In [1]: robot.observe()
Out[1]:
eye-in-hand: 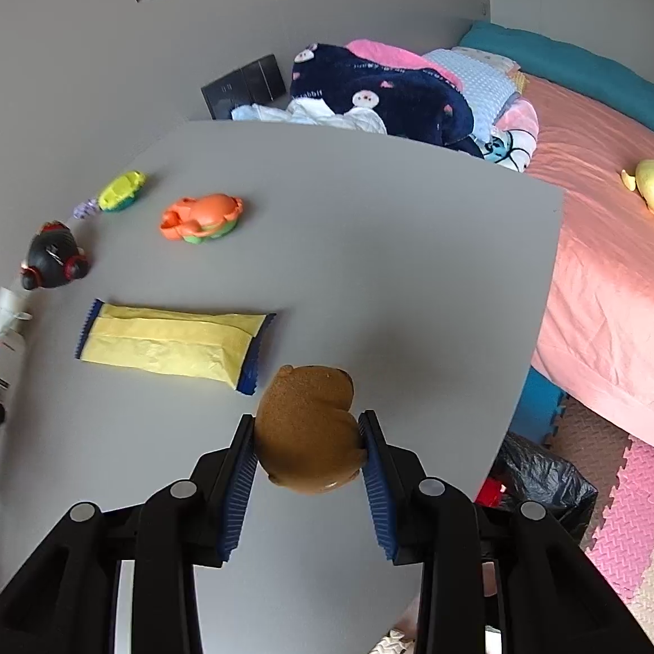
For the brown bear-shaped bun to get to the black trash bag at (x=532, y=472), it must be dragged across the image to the right.
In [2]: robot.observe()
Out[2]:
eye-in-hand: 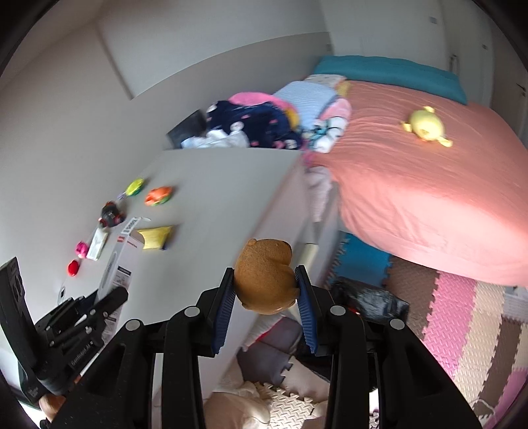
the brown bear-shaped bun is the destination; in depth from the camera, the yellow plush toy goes closer
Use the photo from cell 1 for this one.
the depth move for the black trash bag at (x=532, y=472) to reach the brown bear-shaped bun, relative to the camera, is closer
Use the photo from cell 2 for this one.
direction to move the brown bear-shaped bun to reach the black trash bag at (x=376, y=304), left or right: right
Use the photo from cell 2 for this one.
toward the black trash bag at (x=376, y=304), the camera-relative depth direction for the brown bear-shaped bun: farther
